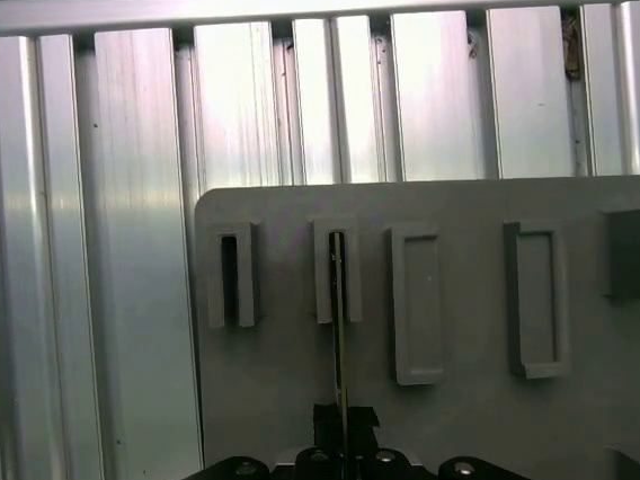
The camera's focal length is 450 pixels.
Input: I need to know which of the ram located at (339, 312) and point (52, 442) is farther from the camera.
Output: Point (52, 442)
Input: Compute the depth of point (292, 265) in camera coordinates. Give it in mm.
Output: 169 mm
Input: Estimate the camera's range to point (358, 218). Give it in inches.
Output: 6.7 in
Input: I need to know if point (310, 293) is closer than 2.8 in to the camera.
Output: No
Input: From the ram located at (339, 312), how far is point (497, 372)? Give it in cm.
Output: 7.2 cm
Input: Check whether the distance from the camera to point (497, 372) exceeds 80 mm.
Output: Yes
